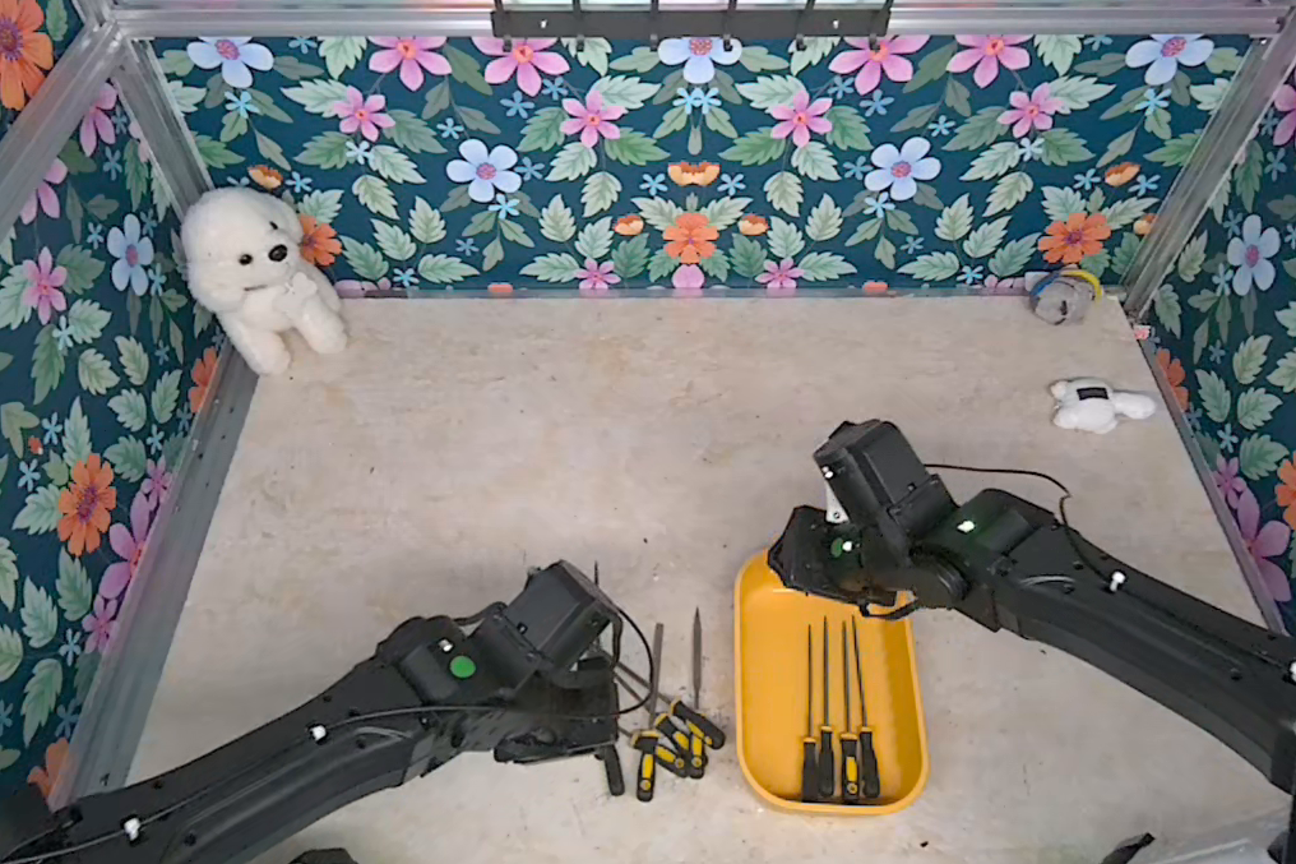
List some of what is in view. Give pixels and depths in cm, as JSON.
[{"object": "white plush bear", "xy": [267, 299], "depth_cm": 108.8}]
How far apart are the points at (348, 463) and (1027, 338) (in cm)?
85.0
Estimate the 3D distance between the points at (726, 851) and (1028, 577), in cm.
41.6
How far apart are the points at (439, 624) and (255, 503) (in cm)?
53.3
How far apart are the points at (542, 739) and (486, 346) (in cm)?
59.5
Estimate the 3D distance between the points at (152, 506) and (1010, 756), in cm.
95.2
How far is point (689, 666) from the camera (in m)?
0.913
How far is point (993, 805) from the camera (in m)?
0.835
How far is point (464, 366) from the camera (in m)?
1.164
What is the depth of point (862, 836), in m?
0.819
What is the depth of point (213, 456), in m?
1.102
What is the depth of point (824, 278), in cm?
125.3
